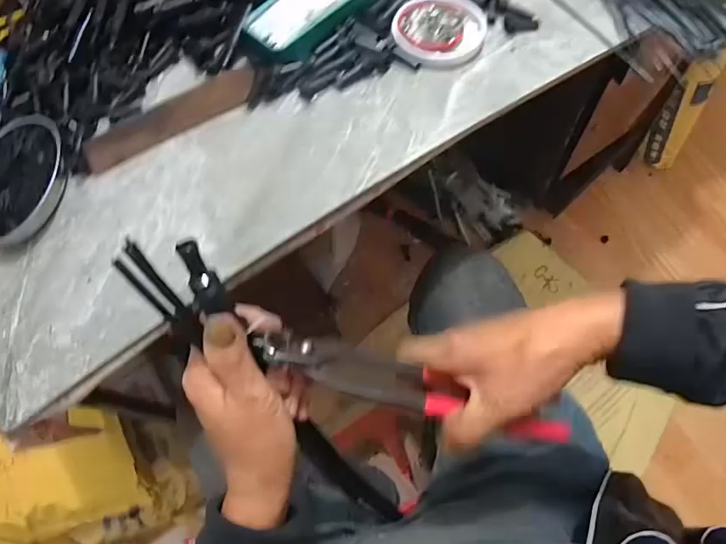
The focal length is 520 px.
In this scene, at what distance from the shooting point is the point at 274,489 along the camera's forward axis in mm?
297

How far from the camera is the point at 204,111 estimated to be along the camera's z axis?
18.19 inches

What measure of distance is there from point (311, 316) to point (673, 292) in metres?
0.975

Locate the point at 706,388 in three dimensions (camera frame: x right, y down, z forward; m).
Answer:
(0.189, 0.069, 0.241)

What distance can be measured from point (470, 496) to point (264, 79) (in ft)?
1.481

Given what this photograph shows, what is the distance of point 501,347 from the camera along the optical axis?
0.285 m

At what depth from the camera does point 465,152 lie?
1.176 meters

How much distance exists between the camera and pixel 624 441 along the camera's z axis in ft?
3.424

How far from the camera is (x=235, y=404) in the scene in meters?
0.285

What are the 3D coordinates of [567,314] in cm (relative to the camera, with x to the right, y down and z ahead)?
(11.3, 2.4, 27.5)

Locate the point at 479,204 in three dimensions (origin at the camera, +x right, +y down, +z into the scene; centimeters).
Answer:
(27.8, -16.1, 121.9)

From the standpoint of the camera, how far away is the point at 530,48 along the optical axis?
0.467 m

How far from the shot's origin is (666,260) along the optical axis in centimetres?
118.2

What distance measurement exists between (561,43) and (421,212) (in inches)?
33.66

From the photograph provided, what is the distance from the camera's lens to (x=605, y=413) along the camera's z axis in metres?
1.070
